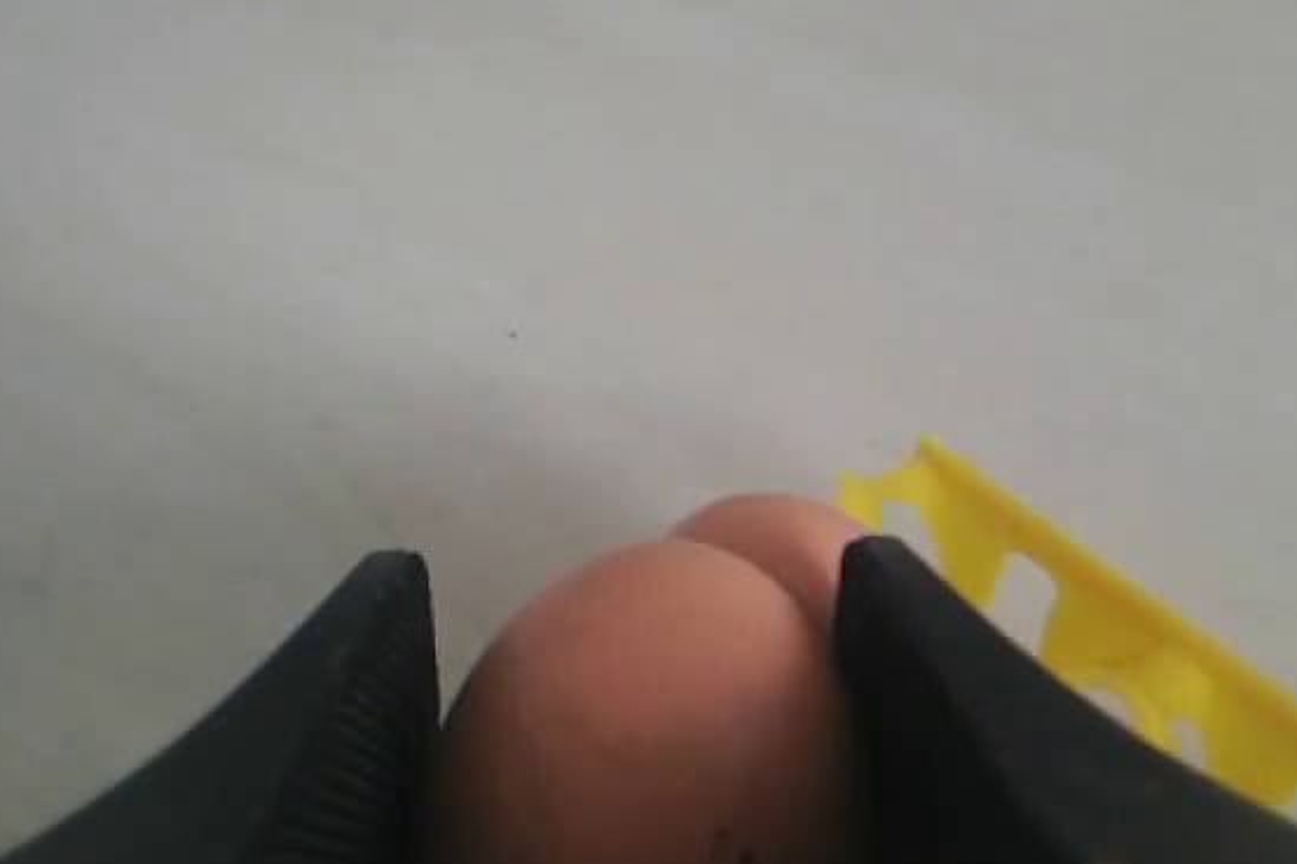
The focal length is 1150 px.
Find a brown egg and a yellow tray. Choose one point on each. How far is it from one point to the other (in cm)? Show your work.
Brown egg: pixel (649, 752), depth ≈ 9.3 cm
Yellow tray: pixel (1113, 638), depth ≈ 16.8 cm
Offset across the image ≈ 7.0 cm
Depth offset = 16.8 - 9.3 = 7.5 cm
Straight-line distance = √(offset across the image² + depth offset²) = √(7.0² + 7.5²) = 10.3 cm
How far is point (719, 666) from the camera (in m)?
0.098
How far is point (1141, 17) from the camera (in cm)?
31.2
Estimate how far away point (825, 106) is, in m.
0.308
